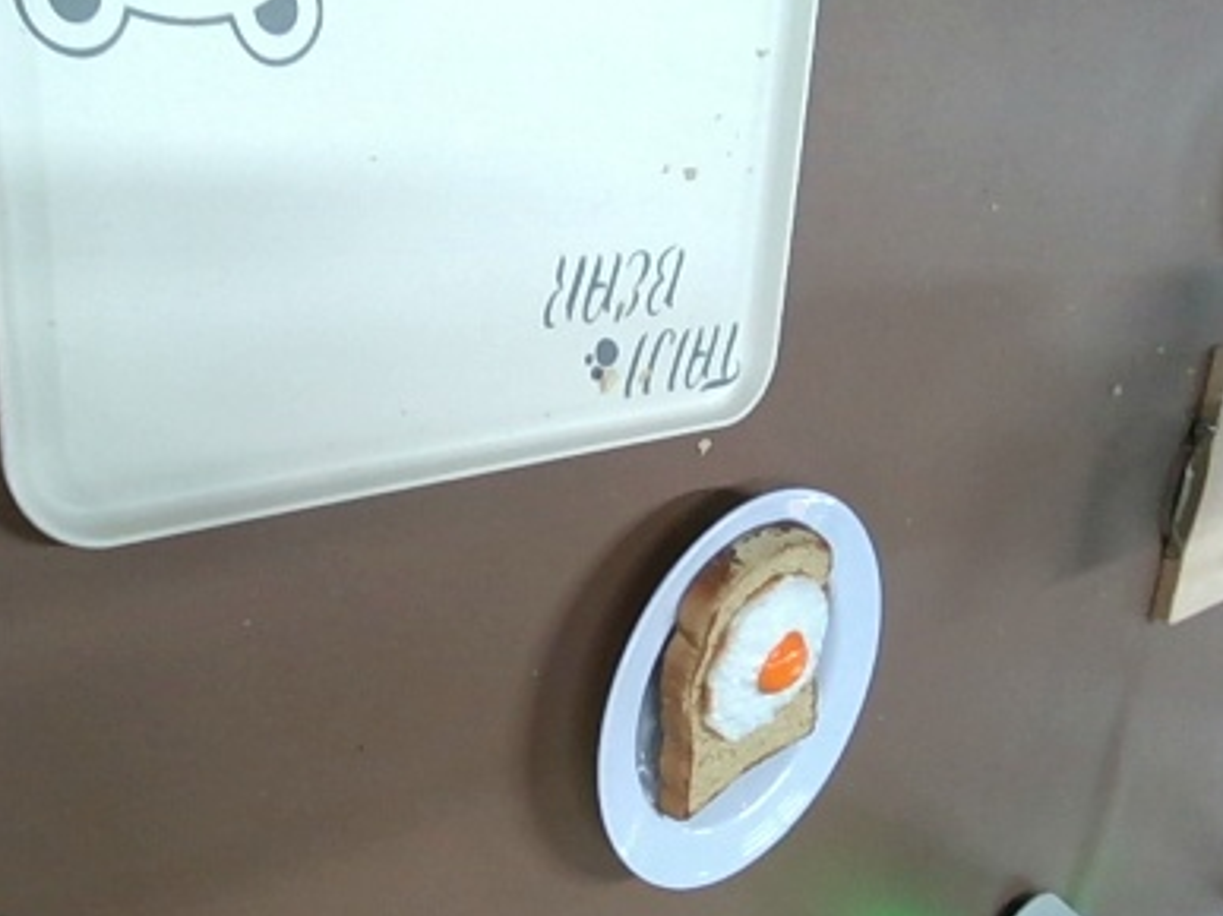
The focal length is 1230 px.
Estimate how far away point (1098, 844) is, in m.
1.111
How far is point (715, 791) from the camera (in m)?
0.633
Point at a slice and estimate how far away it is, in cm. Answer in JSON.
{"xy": [741, 693], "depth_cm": 60.3}
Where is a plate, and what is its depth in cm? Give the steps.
Location: (747, 819)
Endpoints: (651, 878), (828, 498)
Apparent size = sqrt((828 - 651)^2 + (878 - 498)^2) = 419 px
True size: about 21.5 cm
Depth = focal length * true size / apparent size = 1230 * 21.5 / 419 = 63.1 cm
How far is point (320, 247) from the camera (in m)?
0.439
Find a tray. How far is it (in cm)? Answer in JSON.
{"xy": [390, 77], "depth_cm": 43.7}
